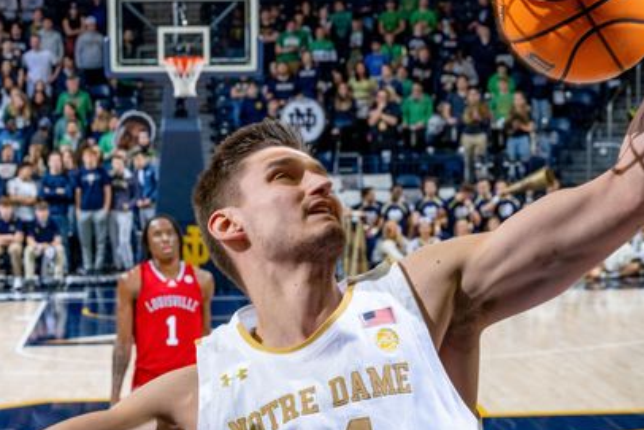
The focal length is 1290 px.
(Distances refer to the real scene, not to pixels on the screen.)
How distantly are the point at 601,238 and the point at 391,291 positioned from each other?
1.35 feet

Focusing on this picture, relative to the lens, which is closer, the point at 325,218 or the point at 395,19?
the point at 325,218

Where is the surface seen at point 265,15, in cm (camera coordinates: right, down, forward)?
(-86, -306, 1974)

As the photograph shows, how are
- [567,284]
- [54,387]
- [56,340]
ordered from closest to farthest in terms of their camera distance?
1. [567,284]
2. [54,387]
3. [56,340]

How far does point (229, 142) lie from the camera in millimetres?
2704

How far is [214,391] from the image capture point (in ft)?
8.01

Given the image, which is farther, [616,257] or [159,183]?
[616,257]

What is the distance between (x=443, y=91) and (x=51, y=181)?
19.5 ft

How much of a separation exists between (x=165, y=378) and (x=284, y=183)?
44 centimetres

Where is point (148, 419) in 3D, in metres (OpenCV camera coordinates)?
(-0.32, 0.38, 2.45)

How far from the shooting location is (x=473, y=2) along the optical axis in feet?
70.7

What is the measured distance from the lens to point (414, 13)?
19874mm

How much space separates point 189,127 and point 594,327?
4.51m

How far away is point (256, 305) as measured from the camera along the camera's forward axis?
2.60 meters

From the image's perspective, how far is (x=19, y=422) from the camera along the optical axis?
8.60 m

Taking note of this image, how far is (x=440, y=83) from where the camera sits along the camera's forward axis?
62.1ft

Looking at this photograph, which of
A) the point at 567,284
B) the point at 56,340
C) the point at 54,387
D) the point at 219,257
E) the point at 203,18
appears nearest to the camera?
the point at 567,284

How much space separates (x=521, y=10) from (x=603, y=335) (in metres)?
9.28

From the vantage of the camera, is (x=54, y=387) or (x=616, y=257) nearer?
(x=54, y=387)

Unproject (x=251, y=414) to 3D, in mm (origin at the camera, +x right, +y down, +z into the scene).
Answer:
(-126, 361, 2381)

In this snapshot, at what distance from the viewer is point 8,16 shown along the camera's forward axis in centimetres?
1994

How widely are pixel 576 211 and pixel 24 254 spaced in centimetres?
1356

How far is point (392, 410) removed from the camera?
7.61ft
